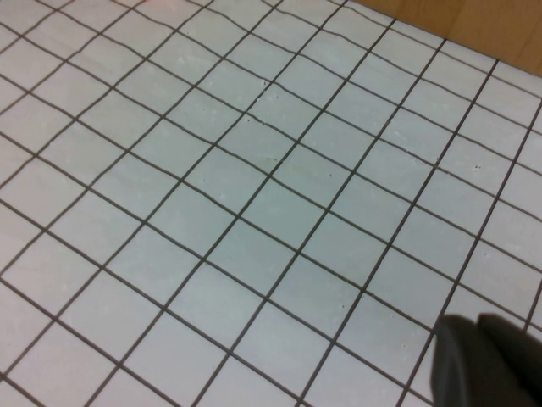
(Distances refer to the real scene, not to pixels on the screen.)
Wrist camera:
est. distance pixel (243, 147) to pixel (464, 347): 11.7 inches
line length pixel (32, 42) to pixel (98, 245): 7.9 inches
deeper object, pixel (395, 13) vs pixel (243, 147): pixel (395, 13)
